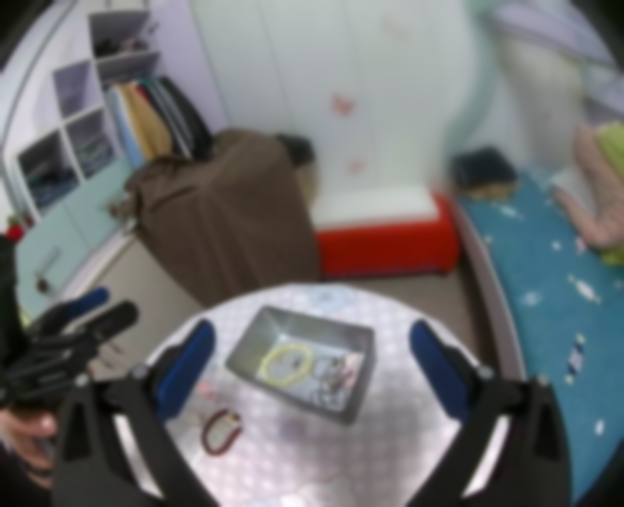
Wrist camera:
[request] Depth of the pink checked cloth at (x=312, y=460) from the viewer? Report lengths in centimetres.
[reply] 18.7cm
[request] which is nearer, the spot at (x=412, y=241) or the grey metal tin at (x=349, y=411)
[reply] the grey metal tin at (x=349, y=411)
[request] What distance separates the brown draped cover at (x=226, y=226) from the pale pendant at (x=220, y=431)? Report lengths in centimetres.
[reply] 53.6cm
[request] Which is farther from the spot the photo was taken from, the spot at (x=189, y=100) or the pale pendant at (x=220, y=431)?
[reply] the spot at (x=189, y=100)
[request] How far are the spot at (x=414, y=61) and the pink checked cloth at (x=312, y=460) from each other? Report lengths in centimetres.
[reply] 137.4cm
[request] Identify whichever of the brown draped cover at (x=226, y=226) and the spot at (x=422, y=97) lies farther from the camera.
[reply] the spot at (x=422, y=97)
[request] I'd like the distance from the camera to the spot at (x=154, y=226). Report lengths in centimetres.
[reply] 73.8cm
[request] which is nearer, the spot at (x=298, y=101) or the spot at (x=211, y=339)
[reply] the spot at (x=211, y=339)
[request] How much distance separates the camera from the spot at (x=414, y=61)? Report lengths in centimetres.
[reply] 78.9cm
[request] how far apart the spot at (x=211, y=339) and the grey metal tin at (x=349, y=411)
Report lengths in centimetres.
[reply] 15.6cm
